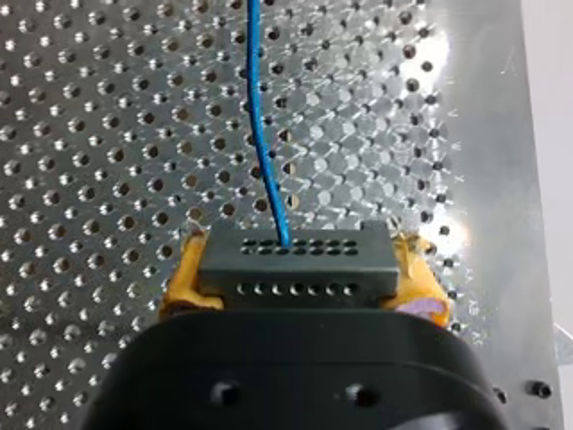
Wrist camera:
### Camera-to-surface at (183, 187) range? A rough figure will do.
Approximately 32cm.

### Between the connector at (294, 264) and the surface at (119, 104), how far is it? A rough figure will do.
Approximately 24cm.

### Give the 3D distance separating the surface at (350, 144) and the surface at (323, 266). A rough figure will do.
Approximately 22cm.

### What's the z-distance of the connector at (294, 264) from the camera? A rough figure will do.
Approximately 12cm.

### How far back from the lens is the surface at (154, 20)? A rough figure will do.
Approximately 32cm.

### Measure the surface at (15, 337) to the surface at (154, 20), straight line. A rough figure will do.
Approximately 21cm.

